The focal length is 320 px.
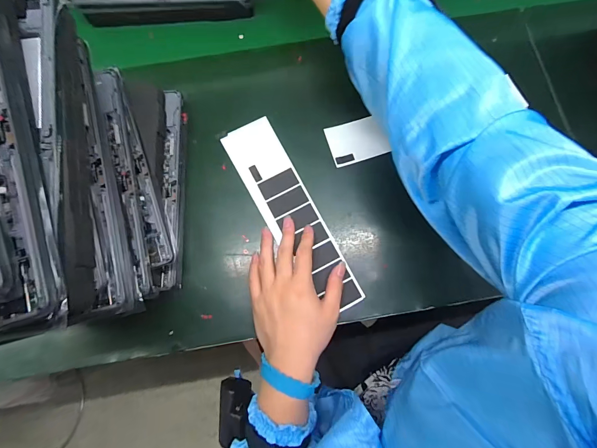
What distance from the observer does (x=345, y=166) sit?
41.9 centimetres

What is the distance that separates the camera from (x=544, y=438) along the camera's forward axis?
0.590 ft

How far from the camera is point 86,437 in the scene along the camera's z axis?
983mm

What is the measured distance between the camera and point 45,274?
0.620 feet

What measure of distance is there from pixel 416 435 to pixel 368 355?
0.269m

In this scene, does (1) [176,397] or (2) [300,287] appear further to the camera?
(1) [176,397]

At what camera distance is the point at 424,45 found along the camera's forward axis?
0.276 meters

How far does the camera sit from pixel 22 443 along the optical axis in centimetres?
93.2

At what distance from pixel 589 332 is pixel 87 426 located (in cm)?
128.1

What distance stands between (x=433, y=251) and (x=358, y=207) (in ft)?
0.342

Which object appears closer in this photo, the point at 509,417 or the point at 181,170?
the point at 509,417

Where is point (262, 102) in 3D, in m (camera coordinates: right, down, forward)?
(-0.050, -0.167, 0.444)

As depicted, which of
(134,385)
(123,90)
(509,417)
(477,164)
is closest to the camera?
(509,417)

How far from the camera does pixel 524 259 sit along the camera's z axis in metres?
0.217

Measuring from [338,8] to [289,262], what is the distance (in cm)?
27.5

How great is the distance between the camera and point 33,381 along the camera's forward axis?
94.6 centimetres

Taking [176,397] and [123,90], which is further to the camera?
[176,397]

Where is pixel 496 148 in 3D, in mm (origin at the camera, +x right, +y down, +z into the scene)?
(147, -56, 239)

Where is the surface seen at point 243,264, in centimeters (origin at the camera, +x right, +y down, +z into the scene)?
(-6.7, 5.0, 39.5)

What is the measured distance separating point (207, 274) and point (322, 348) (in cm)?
16.1

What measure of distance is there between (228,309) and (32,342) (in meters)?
0.222

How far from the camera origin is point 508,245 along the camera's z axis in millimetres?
229

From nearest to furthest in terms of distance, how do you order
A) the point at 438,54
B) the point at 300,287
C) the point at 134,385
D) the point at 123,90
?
1. the point at 438,54
2. the point at 300,287
3. the point at 123,90
4. the point at 134,385
